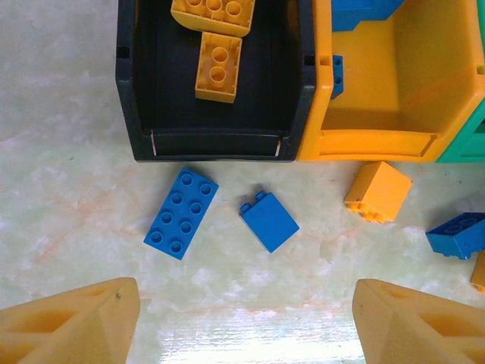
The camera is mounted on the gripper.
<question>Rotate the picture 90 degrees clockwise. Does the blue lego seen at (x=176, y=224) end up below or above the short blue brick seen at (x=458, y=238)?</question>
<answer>above</answer>
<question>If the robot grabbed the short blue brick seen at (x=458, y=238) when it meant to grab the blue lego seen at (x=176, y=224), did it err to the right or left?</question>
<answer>right</answer>
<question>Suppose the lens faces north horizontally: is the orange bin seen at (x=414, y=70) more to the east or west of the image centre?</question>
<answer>east</answer>
